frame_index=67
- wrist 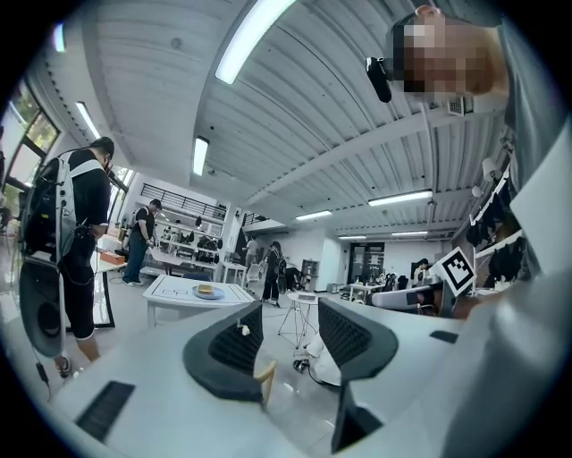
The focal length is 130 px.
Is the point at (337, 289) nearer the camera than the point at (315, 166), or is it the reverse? The point at (315, 166).
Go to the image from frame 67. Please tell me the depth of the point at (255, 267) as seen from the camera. 3.58 m.
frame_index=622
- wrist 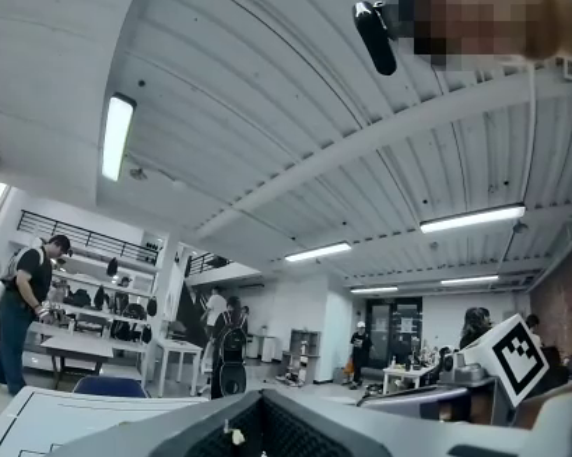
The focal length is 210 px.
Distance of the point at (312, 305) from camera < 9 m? Yes.
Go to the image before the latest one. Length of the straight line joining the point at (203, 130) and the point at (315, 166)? 1.97 m.
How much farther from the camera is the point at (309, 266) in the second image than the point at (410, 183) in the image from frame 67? 2.82 m.
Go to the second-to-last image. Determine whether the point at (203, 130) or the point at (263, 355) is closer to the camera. The point at (263, 355).
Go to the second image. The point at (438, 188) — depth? 2.30 m.
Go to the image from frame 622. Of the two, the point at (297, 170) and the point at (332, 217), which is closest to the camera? The point at (297, 170).
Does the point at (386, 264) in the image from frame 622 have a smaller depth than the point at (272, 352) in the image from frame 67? No.
